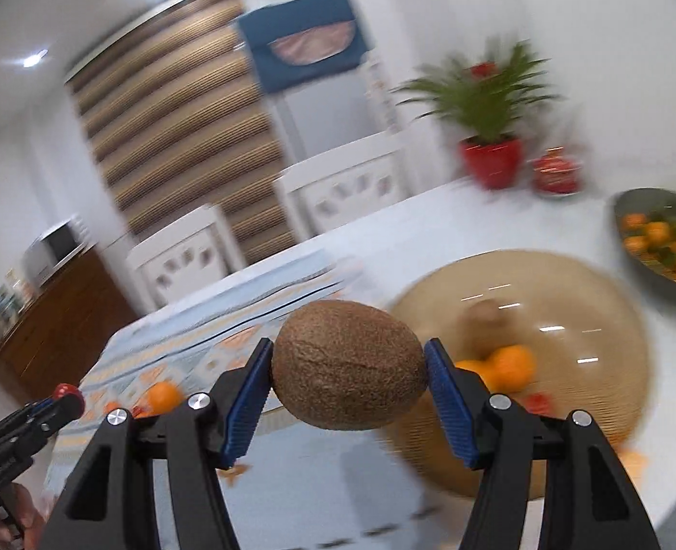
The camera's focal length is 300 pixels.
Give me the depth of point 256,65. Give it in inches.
35.8

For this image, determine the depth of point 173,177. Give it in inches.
65.2

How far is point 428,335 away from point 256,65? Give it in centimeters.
113.7

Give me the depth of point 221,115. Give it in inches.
61.4

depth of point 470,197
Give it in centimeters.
61.1

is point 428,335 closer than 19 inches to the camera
Yes

